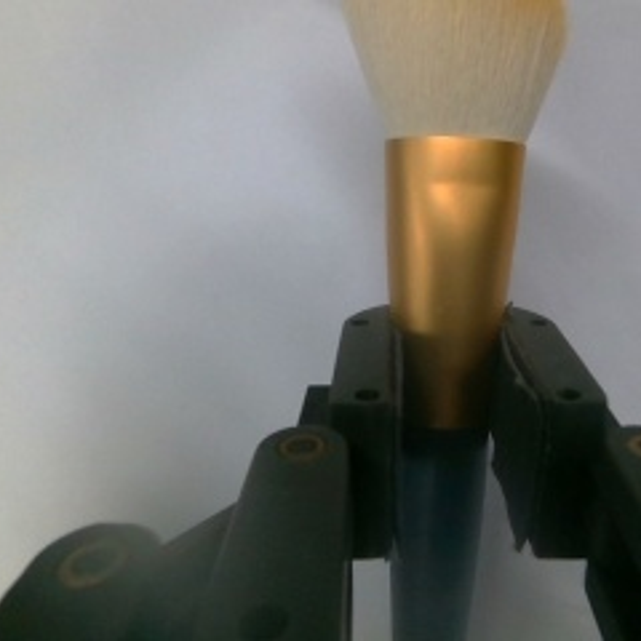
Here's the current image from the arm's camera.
Edge to edge, the gold ferrule spans 16 millimeters.
From the lens, the gold ferrule is about 76 millimeters away.
The overall length of the gold ferrule works out to 40 millimeters.
